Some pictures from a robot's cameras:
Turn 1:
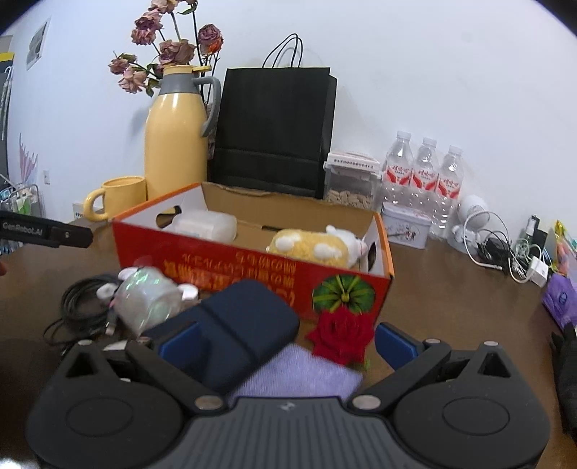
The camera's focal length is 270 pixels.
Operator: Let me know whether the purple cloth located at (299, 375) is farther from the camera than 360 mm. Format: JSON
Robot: {"answer": false}
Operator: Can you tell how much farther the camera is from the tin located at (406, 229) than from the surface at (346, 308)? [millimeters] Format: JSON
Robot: {"answer_mm": 256}
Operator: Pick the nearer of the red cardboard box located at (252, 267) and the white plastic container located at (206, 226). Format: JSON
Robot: {"answer": "red cardboard box"}
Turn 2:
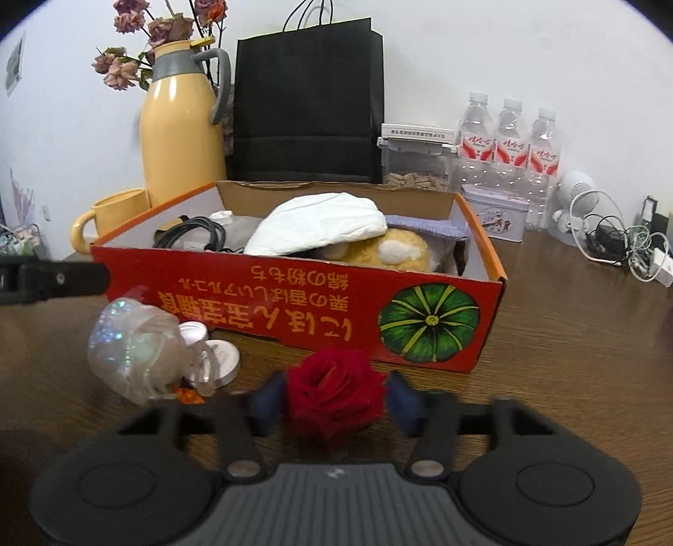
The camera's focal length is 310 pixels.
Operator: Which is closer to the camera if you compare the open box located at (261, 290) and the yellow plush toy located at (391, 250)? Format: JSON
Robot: {"answer": "open box"}
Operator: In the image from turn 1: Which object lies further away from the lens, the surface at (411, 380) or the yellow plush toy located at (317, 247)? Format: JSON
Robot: {"answer": "yellow plush toy located at (317, 247)"}
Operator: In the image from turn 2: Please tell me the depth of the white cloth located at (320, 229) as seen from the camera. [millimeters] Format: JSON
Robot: {"answer_mm": 229}
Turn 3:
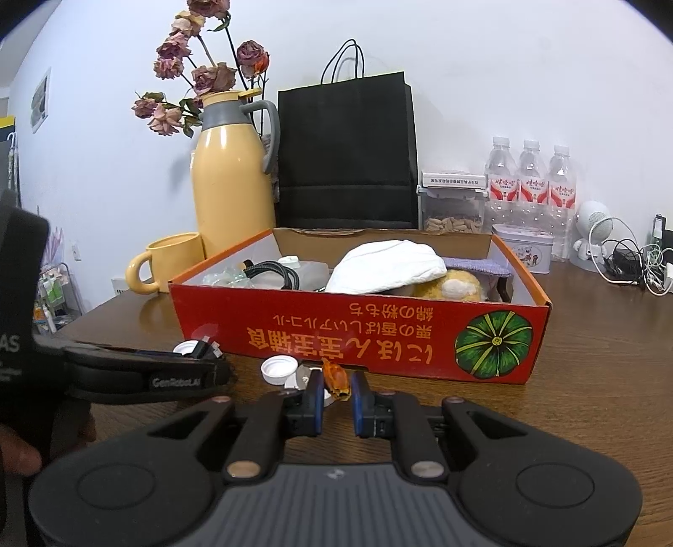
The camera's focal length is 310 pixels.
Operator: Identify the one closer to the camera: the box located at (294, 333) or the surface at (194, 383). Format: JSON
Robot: {"answer": "surface at (194, 383)"}
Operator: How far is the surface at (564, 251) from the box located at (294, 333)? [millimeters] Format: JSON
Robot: {"answer_mm": 538}
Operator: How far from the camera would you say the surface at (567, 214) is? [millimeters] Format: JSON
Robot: {"answer_mm": 443}
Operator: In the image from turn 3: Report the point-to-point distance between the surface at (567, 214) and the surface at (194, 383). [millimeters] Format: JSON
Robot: {"answer_mm": 614}
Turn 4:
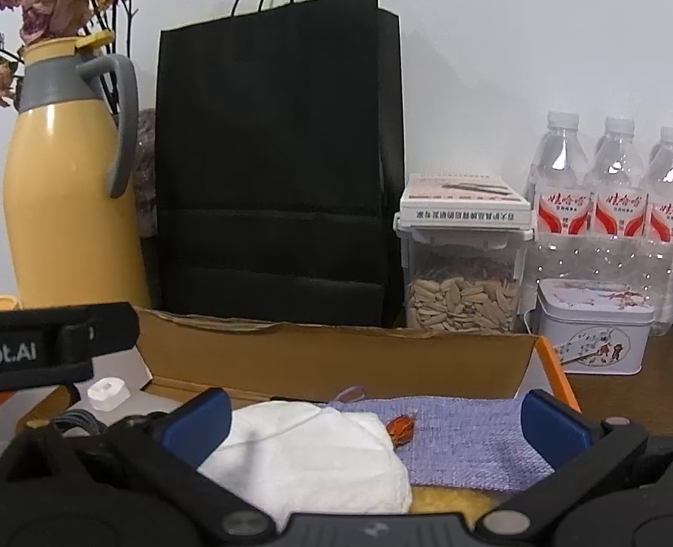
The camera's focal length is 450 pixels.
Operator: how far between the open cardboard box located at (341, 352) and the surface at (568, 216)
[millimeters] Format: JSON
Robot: {"answer_mm": 257}
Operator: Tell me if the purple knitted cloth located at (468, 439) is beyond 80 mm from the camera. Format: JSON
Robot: {"answer": true}
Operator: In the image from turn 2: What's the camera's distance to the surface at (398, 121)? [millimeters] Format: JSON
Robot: {"answer_mm": 488}
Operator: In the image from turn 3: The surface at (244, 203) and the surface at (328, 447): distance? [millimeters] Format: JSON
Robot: {"answer_mm": 399}
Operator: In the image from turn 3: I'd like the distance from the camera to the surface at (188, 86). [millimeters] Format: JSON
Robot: {"answer_mm": 640}
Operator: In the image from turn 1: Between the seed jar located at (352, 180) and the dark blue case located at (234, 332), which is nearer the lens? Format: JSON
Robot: {"answer": "dark blue case"}
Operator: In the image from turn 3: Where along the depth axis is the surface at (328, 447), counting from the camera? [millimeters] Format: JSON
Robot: {"answer_mm": 179}
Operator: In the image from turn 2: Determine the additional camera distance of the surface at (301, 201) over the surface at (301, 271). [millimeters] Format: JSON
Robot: {"answer_mm": 88}
